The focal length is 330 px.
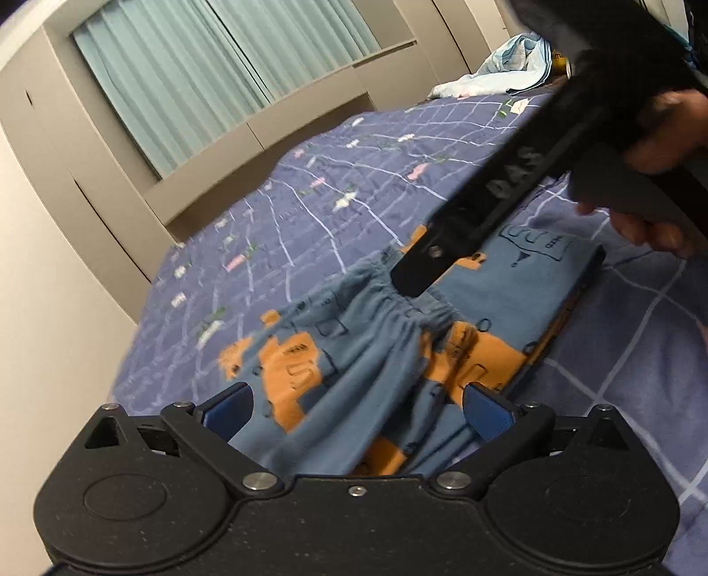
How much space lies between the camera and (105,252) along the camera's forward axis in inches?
59.19

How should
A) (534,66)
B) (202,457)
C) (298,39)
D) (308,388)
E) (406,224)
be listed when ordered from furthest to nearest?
(298,39)
(534,66)
(406,224)
(308,388)
(202,457)

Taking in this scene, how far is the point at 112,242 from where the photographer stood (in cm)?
149.9

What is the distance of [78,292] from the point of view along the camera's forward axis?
4.352 ft

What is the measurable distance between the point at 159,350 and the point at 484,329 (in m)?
0.495

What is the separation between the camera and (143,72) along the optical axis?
57.00 inches

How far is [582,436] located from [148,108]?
2.512 m

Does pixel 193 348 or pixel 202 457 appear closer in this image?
pixel 202 457

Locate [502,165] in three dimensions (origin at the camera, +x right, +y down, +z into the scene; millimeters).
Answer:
(49, -48, 97)

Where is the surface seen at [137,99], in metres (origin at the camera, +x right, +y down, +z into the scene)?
(-1.488, -1.394, 1.523)

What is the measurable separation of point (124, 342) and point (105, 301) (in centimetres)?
28.8

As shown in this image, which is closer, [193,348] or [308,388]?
[308,388]

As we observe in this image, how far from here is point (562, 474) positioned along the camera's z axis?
0.054 meters

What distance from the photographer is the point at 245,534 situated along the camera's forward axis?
45mm

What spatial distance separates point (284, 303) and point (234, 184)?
5.536 ft

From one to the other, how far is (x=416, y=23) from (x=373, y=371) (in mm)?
2243

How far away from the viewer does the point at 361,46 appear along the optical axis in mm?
1837

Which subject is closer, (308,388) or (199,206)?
(308,388)

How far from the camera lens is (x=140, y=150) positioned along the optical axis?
67.47 inches

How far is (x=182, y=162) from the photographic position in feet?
6.075

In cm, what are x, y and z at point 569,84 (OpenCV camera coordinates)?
(7.2, -7.6, 7.7)

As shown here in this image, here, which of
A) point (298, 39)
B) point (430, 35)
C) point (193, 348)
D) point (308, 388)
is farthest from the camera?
point (298, 39)

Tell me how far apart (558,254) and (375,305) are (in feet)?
0.390
